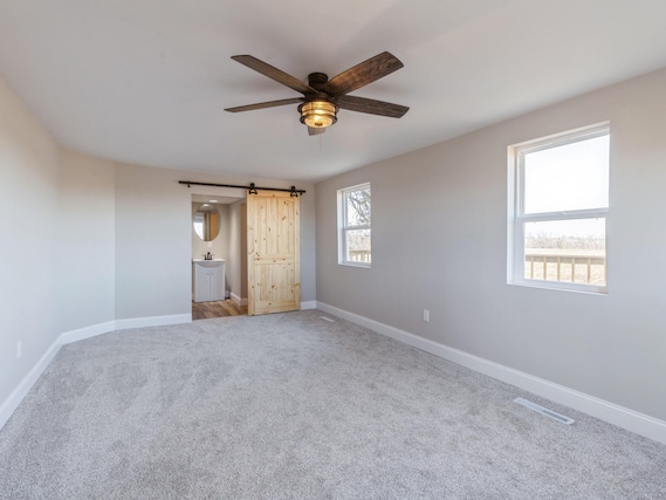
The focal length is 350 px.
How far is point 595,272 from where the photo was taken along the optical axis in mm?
2603

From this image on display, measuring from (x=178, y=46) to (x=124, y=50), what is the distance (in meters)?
0.33

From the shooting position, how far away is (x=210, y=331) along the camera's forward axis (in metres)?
4.83

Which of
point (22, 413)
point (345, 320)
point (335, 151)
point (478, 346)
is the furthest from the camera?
point (345, 320)

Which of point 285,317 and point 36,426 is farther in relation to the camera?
point 285,317

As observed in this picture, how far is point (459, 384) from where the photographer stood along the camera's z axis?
304 centimetres

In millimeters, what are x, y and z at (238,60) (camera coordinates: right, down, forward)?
(-429, -860, 1586)

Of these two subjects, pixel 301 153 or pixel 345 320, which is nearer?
pixel 301 153

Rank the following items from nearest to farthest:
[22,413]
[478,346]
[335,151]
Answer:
[22,413] < [478,346] < [335,151]

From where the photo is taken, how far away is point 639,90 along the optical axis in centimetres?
229

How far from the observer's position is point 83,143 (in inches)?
154

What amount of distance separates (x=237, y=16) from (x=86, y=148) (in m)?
3.40

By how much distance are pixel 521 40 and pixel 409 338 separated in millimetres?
3201

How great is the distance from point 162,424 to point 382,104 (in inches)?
102

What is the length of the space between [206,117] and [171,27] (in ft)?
4.23

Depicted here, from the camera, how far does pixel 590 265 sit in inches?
104

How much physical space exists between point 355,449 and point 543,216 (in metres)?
2.35

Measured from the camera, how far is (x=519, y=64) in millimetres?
2152

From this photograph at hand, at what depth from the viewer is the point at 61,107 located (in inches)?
113

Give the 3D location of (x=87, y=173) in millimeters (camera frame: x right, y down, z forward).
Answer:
(-3129, -970, 4466)

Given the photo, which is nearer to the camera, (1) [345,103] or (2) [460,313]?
(1) [345,103]

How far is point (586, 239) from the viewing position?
2650 mm

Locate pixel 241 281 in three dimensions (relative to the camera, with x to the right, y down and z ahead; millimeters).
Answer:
(-1820, 630, 6987)
